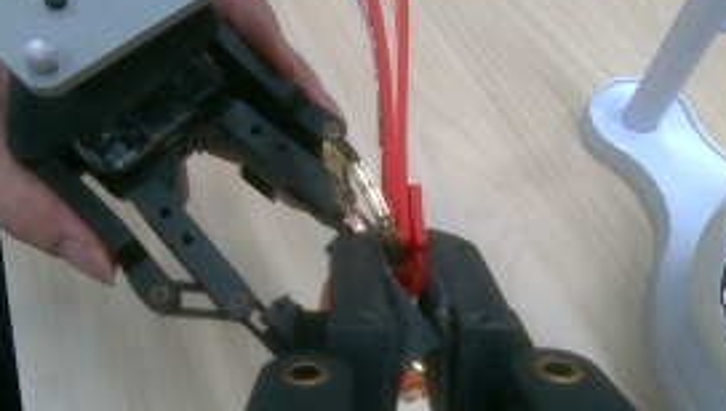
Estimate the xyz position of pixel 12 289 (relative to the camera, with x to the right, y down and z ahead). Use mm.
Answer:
(-184, 44, 295)

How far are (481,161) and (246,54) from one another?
184 mm

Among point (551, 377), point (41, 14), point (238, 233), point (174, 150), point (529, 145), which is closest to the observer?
point (551, 377)

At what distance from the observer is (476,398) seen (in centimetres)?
7.9

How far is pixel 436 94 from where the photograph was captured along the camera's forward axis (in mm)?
360

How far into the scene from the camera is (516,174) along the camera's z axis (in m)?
0.33

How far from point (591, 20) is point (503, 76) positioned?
7.9cm

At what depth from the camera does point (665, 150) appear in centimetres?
32.2

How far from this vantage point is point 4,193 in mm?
157

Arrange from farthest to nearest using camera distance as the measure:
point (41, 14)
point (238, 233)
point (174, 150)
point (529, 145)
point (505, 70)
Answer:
point (505, 70) > point (529, 145) > point (238, 233) > point (174, 150) > point (41, 14)

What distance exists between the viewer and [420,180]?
0.33 m

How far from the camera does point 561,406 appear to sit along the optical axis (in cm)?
6.4

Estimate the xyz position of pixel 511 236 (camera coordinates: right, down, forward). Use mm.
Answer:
(78, 17, 311)

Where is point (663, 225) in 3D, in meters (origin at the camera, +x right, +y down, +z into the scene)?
(0.155, 0.011, 0.303)

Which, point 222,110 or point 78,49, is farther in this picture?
point 222,110

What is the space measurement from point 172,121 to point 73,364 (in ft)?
0.56

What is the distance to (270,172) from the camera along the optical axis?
0.615ft

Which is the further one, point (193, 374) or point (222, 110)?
point (193, 374)

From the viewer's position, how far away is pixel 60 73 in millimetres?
125

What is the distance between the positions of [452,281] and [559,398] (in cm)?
2.8

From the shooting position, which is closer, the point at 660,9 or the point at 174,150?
the point at 174,150

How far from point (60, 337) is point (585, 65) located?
341 mm

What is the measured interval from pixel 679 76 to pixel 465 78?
119mm
